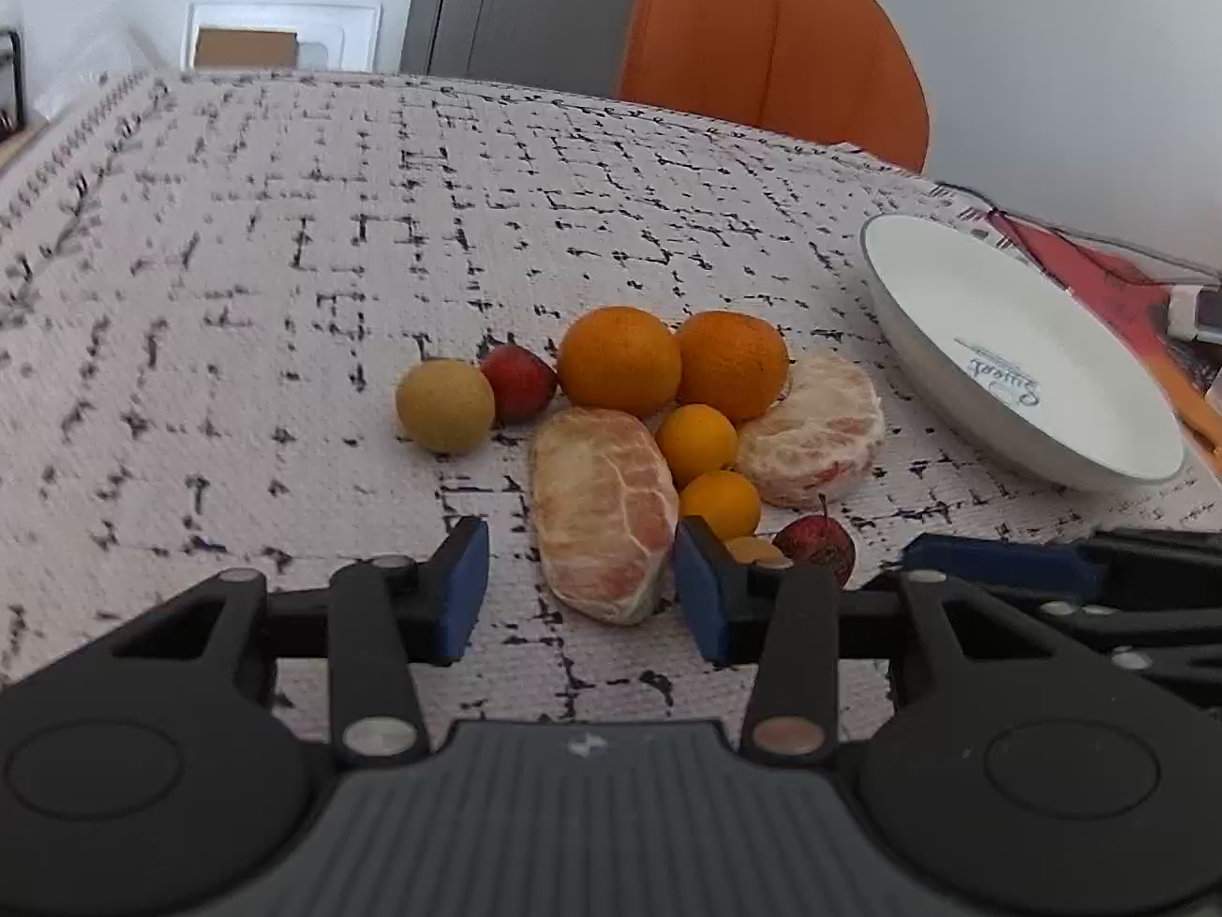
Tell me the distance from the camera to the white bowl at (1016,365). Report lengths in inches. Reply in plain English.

From where the picture was taken, the white bowl at (1016,365) is about 13 in away.

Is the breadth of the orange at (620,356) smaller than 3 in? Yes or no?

yes

